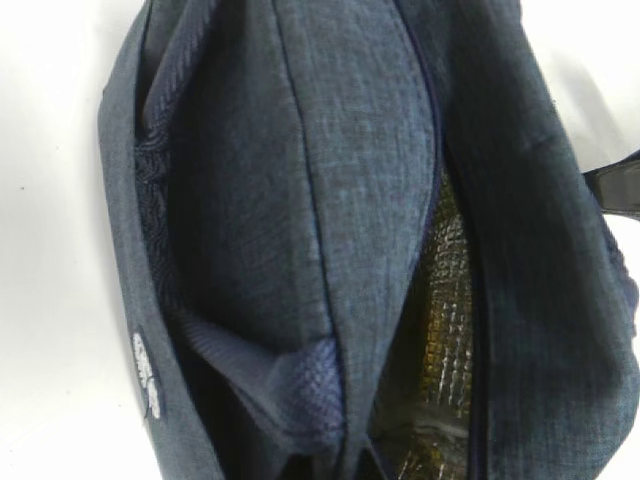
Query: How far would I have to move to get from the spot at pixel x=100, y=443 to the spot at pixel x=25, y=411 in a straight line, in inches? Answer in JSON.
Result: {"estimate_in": 1.7}
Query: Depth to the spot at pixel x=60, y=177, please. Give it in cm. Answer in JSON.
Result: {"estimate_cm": 29.6}
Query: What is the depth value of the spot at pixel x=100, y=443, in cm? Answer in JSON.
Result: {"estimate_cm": 26.7}
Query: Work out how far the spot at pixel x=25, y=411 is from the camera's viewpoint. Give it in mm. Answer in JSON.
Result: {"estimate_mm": 260}
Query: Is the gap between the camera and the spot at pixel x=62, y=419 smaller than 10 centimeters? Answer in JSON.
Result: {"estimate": false}
